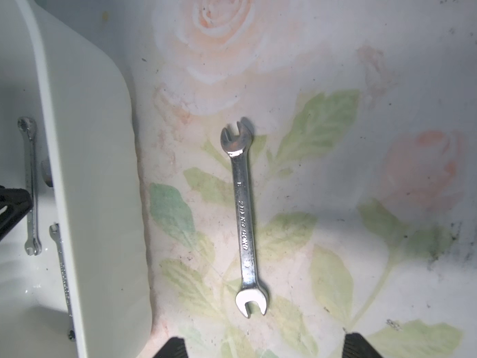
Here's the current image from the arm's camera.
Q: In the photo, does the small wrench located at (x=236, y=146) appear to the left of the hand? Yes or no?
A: Yes.
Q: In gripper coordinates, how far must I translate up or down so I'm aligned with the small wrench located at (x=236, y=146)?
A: Up 5.6cm.
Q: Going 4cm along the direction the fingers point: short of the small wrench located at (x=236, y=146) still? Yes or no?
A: Yes.
